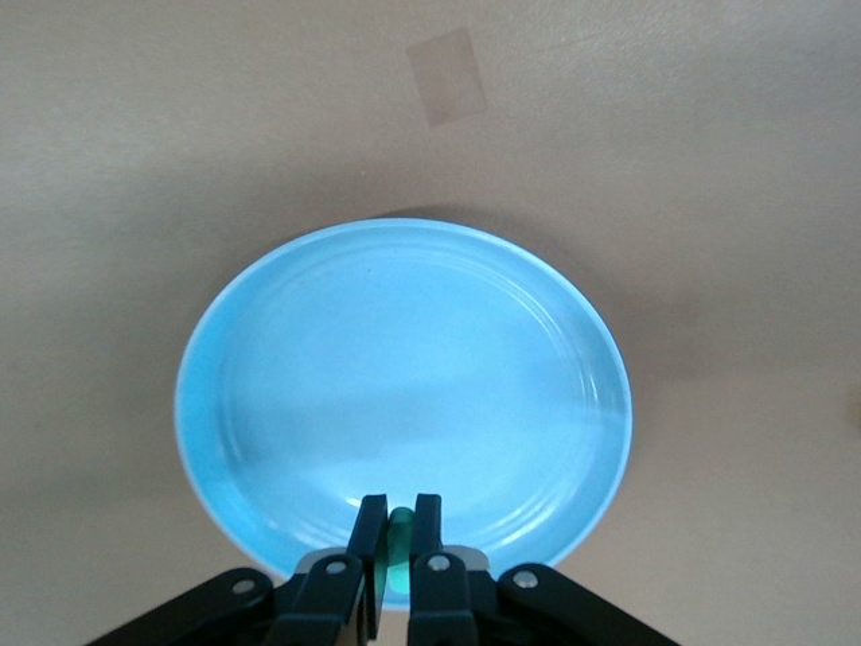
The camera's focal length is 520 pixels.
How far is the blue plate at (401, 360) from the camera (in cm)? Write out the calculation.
Physical size ≈ 19.2 cm
Edges: (176, 399), (630, 396)
Size in the image = √((630 − 176)² + (399 − 396)²) = 454 px
Distance = focal length × physical size ÷ size in the image = 520 × 19.2 ÷ 454 = 22.0 cm
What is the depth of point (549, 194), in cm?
21.3
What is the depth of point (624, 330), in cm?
23.5
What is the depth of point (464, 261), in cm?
21.2
